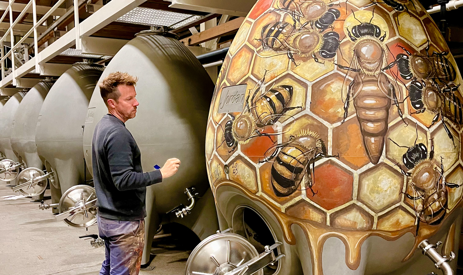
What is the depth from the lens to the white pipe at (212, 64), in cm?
523.4
